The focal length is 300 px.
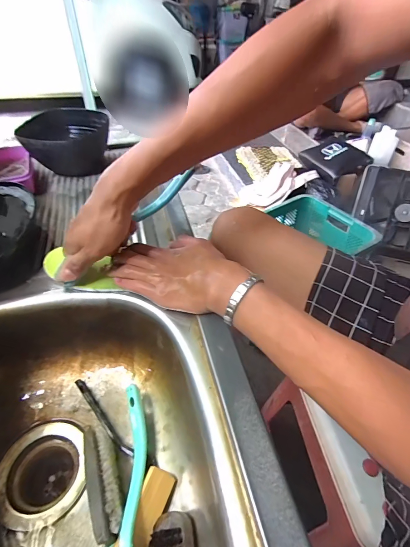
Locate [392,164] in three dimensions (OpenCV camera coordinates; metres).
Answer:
(0.863, -0.500, 1.368)

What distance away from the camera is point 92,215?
32.6 cm

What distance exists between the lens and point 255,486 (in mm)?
233

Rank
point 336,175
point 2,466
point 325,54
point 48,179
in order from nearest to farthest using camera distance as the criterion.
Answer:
point 325,54 → point 2,466 → point 48,179 → point 336,175

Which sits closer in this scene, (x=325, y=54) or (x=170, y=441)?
(x=325, y=54)

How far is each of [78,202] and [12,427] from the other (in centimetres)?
36.8

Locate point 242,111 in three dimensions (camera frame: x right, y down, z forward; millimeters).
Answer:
(36, -154, 284)

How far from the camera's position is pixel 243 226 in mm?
470

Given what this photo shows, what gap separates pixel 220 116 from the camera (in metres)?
0.282

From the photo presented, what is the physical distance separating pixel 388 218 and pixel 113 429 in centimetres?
136.3

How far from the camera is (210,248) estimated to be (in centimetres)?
37.9

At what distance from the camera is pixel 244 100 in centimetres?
27.4

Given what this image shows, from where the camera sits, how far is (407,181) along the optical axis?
1.316m

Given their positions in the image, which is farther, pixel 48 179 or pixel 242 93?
pixel 48 179

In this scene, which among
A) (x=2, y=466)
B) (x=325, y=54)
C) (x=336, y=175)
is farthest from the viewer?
(x=336, y=175)

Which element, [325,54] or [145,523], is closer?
[325,54]

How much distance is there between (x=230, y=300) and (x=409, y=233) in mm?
1357

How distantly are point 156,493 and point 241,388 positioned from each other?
154 mm

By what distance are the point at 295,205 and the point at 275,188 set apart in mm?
571

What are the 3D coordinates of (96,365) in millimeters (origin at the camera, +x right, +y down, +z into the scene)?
(-158, 133, 432)

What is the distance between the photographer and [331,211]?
1.126 m

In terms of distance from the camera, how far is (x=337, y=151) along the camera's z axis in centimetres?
144.0

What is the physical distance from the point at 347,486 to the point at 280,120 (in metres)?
0.473
